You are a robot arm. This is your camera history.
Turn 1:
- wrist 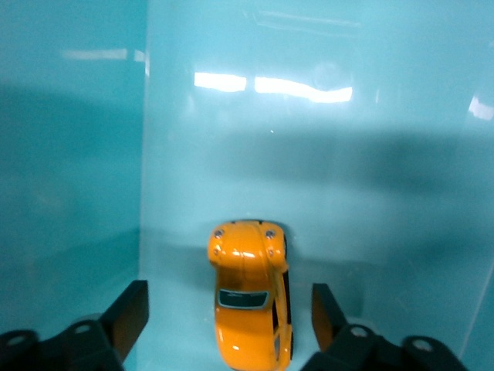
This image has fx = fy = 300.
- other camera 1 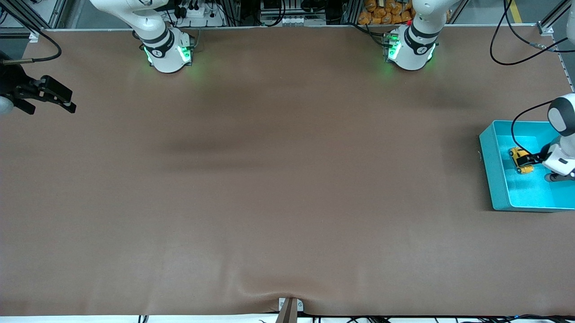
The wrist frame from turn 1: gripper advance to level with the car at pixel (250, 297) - 0.008 m.
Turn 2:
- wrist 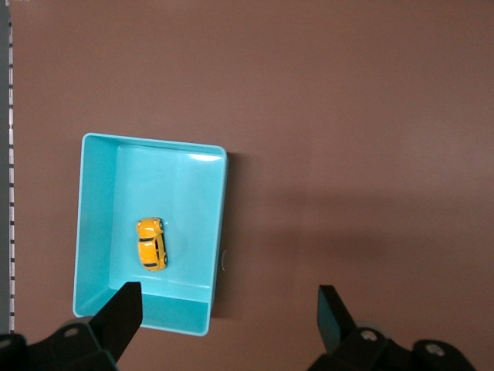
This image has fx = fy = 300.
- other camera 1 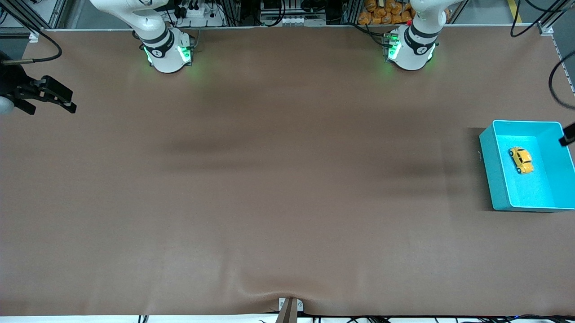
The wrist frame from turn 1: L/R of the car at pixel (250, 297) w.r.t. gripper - Right.
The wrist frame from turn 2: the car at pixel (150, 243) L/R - Left.
